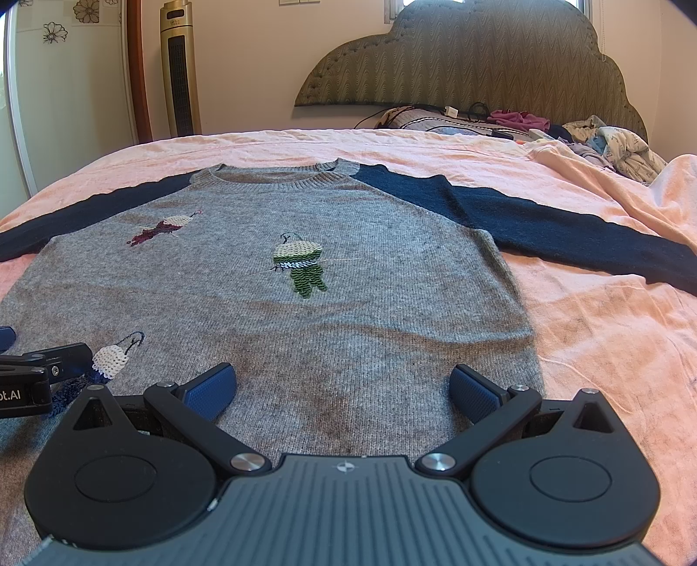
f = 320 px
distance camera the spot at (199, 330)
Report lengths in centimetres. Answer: roughly 15.9 centimetres
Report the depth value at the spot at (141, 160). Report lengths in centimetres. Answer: roughly 48.7 centimetres
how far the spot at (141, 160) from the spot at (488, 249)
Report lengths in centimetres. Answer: roughly 59.8 centimetres
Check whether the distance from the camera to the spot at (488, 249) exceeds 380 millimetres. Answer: no
